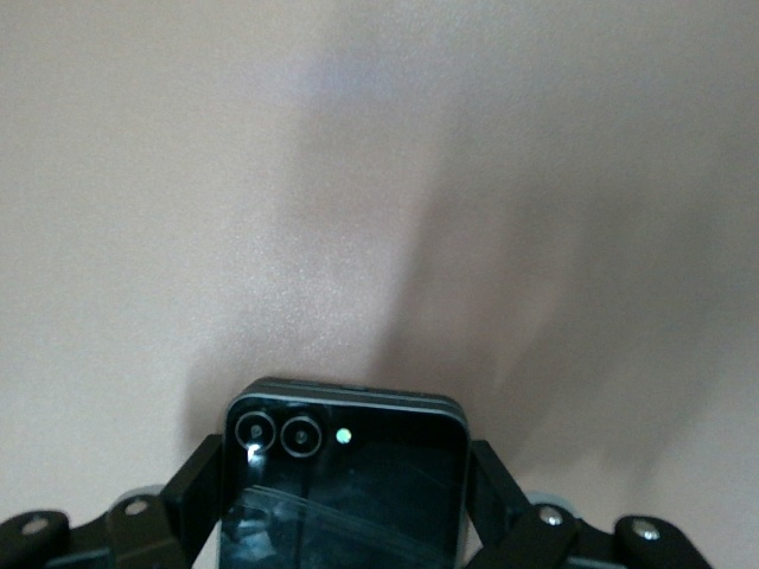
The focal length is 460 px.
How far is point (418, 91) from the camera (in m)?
0.139
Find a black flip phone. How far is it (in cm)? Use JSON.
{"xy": [346, 477], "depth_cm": 13.4}
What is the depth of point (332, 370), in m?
0.148
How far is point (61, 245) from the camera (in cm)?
15.1
